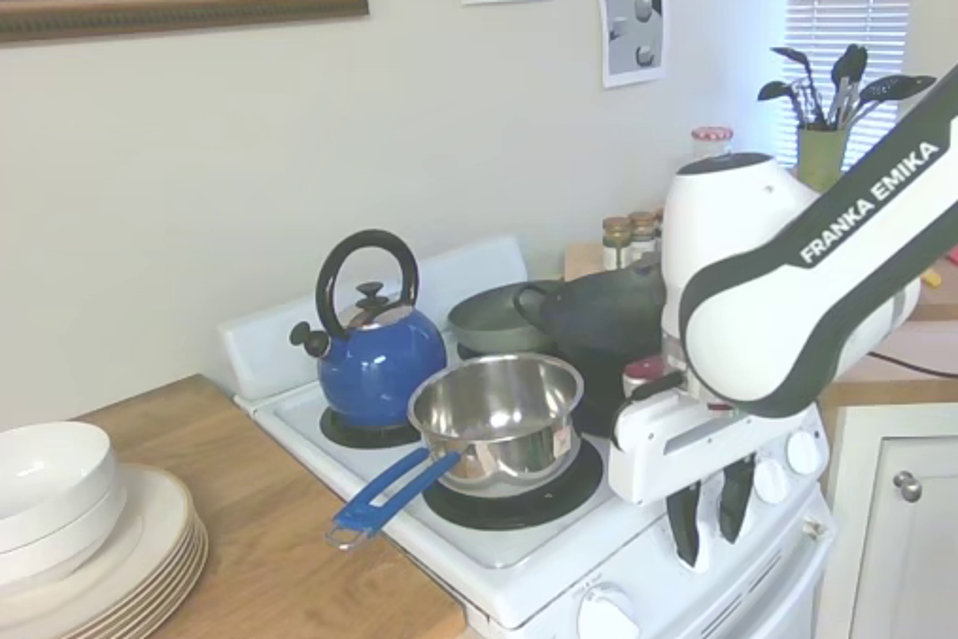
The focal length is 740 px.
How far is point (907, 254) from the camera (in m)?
0.355
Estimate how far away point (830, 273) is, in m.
0.380
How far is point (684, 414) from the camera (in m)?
0.563
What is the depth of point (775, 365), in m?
0.406
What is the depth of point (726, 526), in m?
0.665
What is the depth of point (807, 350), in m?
0.396
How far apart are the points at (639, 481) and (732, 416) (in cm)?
10.1
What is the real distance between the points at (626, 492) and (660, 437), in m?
0.051
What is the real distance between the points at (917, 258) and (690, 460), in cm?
27.7
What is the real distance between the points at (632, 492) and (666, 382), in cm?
8.7
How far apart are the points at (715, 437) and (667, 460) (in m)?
0.050
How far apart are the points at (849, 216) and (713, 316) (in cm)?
9.3
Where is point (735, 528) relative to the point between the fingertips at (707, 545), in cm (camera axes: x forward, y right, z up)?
-0.4, 2.4, 1.6
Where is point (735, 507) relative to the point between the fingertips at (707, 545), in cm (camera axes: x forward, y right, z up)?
-1.4, 2.2, 3.7
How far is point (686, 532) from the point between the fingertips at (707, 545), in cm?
4.8
